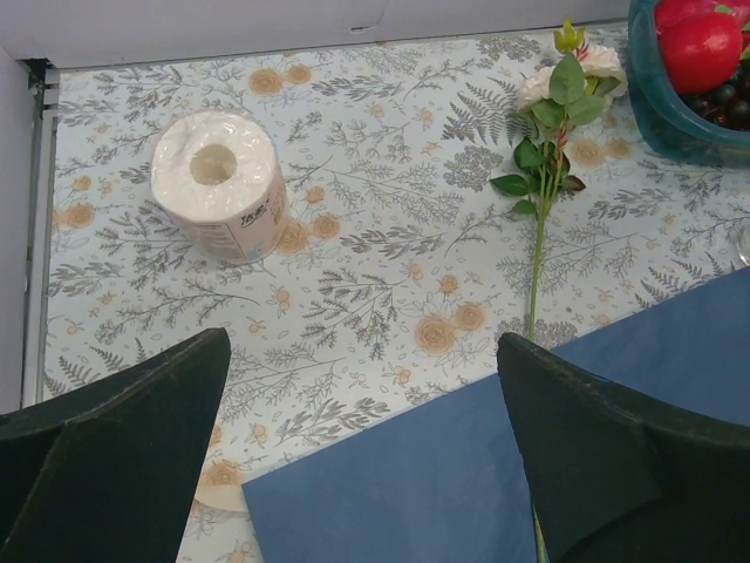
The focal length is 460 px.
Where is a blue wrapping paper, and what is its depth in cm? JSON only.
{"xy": [425, 487], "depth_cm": 41.4}
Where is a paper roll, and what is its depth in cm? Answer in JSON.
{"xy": [217, 181], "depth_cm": 39.2}
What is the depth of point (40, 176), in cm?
52.2
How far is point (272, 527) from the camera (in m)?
0.40
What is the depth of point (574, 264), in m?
0.49
